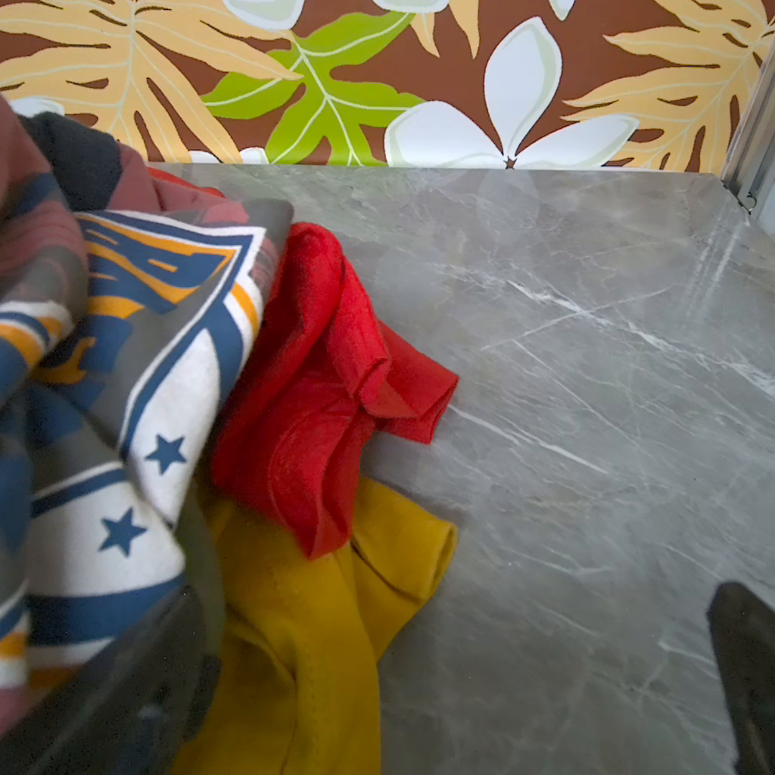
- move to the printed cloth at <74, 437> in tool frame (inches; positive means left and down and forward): 2.8, -1.0, 0.6
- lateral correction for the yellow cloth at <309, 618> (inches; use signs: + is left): 1.5
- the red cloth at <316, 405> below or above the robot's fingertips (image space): above
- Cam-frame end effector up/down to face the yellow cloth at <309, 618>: down
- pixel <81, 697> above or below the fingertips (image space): below
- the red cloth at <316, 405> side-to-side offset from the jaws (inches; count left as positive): 1.6
